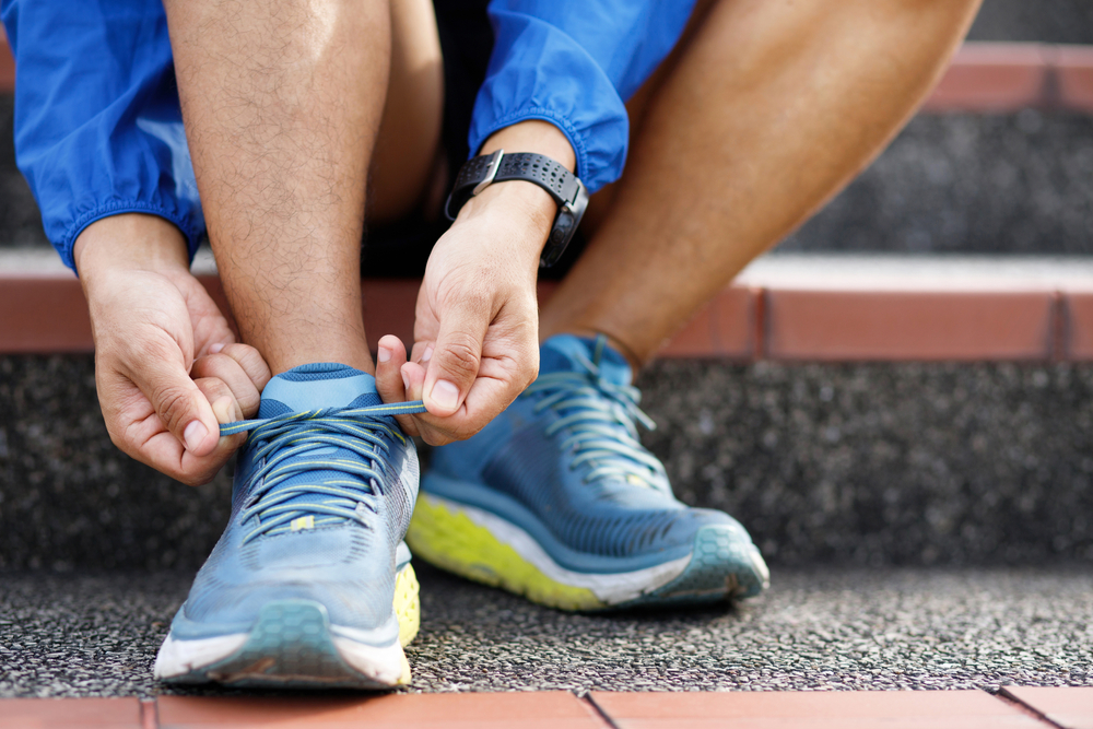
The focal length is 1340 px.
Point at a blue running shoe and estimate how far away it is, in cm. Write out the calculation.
Position in the image: (577, 502)
Edges: (436, 449), (767, 580)
Apparent size = sqrt((767 - 436)^2 + (580 - 449)^2) = 356 px
Physical size: about 23.6 cm
Depth = focal length * physical size / apparent size = 1340 * 23.6 / 356 = 88.8 cm
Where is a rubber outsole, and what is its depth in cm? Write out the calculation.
Position in the image: (531, 581)
Edges: (407, 539), (767, 585)
Apparent size = sqrt((767 - 407)^2 + (585 - 539)^2) = 363 px
Physical size: about 23.4 cm
Depth = focal length * physical size / apparent size = 1340 * 23.4 / 363 = 86.4 cm
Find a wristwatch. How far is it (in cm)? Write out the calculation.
Position in the image: (530, 174)
Edges: (462, 166), (583, 214)
Apparent size = sqrt((583 - 462)^2 + (214 - 166)^2) = 130 px
Physical size: about 7.5 cm
Depth = focal length * physical size / apparent size = 1340 * 7.5 / 130 = 77.3 cm
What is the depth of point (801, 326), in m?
1.014
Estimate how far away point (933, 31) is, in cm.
91.1
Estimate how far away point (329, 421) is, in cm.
72.3
